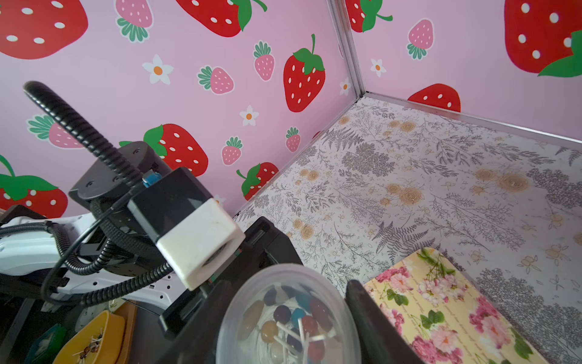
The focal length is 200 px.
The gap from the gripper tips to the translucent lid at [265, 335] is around 0.7in.
